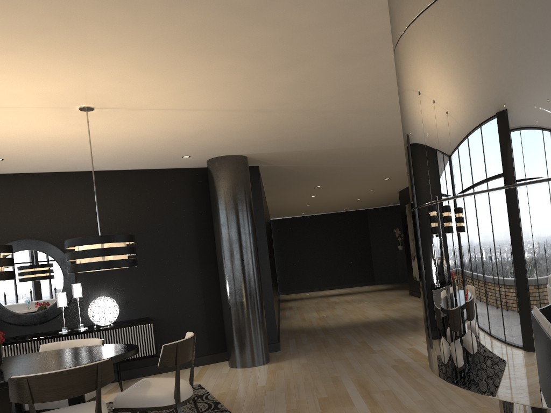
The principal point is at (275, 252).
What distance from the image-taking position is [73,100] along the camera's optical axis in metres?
3.65

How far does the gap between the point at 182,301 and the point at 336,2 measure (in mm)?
4625

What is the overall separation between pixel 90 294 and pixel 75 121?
2.61 m

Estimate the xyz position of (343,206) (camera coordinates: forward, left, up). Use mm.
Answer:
(15114, -2166, 1440)

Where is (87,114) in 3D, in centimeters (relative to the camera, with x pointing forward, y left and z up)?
(386, 152, 111)

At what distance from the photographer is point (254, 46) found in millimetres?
3070

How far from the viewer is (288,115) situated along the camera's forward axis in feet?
15.3

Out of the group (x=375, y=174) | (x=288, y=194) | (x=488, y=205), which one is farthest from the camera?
(x=288, y=194)

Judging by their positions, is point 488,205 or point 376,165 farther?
point 376,165

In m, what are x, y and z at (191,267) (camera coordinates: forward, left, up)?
(6.53, 1.15, -0.21)

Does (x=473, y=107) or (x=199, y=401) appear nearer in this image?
(x=473, y=107)

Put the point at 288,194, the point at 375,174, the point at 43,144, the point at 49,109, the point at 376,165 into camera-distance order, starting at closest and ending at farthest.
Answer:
the point at 49,109, the point at 43,144, the point at 376,165, the point at 375,174, the point at 288,194

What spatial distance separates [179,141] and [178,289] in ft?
7.10

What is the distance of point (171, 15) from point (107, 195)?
13.1ft

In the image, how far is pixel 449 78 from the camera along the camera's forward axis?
140cm

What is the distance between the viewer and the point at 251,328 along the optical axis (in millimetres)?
6081

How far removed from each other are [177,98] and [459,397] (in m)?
3.45

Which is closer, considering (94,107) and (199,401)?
(94,107)

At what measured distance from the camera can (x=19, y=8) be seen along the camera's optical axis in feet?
7.75

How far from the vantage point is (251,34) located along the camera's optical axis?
2.90 meters

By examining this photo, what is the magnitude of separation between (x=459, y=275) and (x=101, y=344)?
11.9 ft

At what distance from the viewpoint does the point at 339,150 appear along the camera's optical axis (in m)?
6.54

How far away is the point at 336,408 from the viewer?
162 inches
